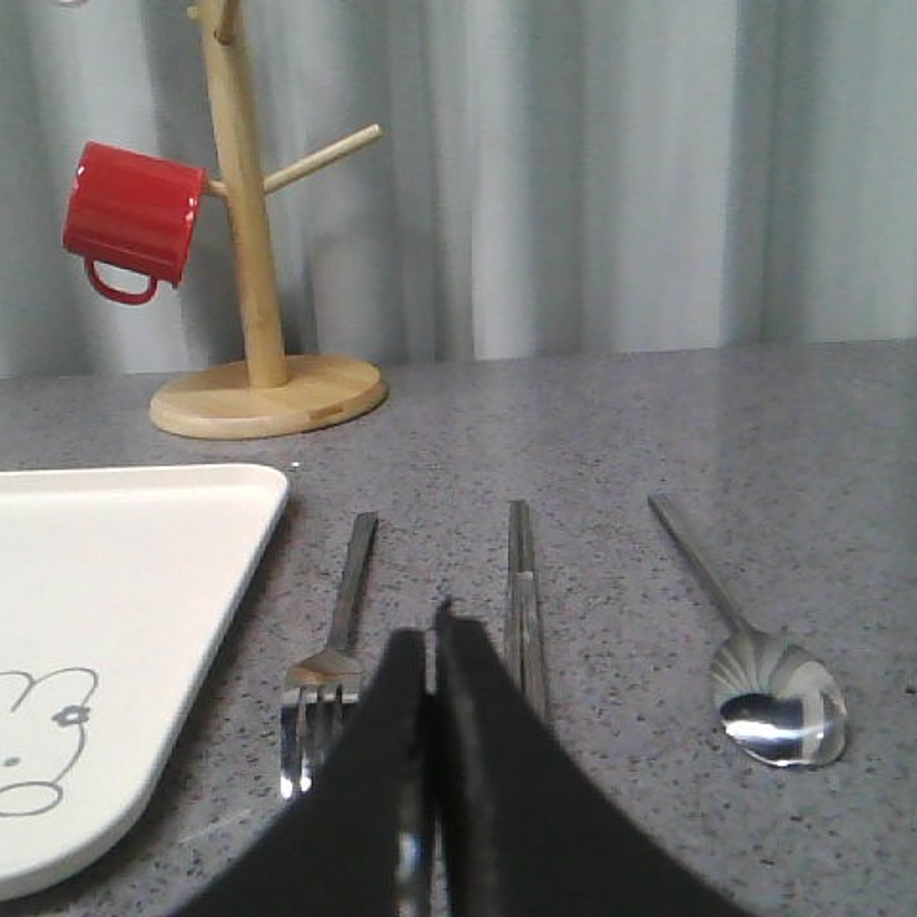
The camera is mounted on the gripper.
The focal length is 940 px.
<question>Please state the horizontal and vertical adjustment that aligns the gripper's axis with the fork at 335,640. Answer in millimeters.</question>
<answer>34 millimeters to the left, 112 millimeters down.</answer>
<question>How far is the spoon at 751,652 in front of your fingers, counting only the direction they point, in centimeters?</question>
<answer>16.5 centimeters.</answer>
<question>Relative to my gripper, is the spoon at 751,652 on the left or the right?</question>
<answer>Right.</answer>
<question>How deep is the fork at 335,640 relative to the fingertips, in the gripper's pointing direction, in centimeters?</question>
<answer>18.6 centimeters.</answer>
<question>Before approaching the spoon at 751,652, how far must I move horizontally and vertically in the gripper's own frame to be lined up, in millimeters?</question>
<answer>103 millimeters to the right, 102 millimeters down.</answer>
